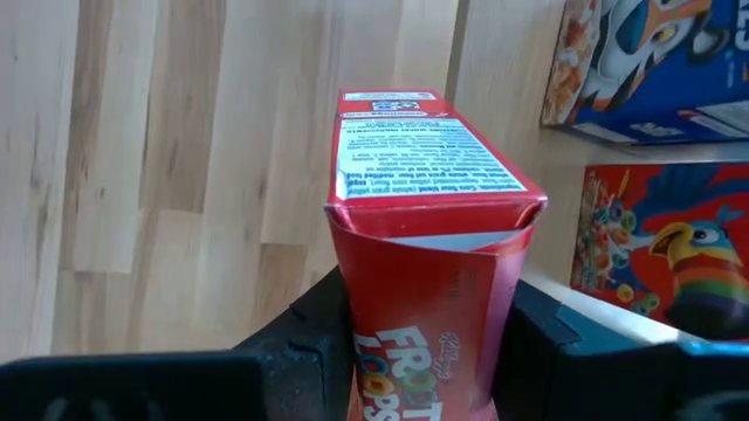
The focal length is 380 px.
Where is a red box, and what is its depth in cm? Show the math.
Pixel: (427, 291)
Endpoints: (337, 255), (524, 255)
Span in pixels = 524 − 337 = 187 px
Real span ≈ 3.3 cm
Depth = focal length × real span ÷ span in pixels = 380 × 3.3 ÷ 187 = 6.7 cm
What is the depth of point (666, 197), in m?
0.166
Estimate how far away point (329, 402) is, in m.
0.067
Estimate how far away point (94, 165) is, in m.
0.259
